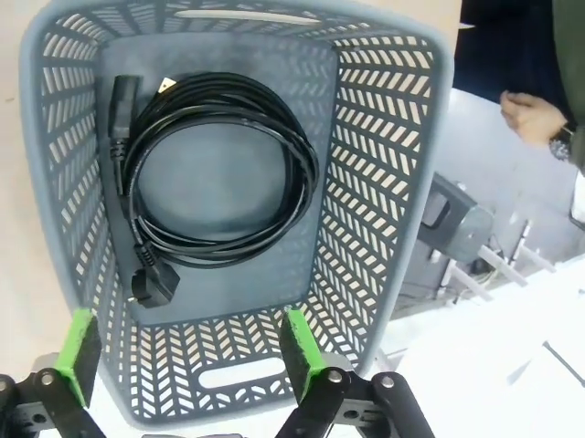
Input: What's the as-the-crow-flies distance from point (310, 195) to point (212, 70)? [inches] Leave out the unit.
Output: 5.5
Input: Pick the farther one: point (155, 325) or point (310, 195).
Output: point (155, 325)
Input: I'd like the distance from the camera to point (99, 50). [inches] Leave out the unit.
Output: 8.7
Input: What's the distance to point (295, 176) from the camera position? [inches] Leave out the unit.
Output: 12.0
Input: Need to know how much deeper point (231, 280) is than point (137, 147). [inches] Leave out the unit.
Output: 4.5
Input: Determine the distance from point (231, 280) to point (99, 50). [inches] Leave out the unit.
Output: 10.5
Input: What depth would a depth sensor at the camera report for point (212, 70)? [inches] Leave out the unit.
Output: 10.0
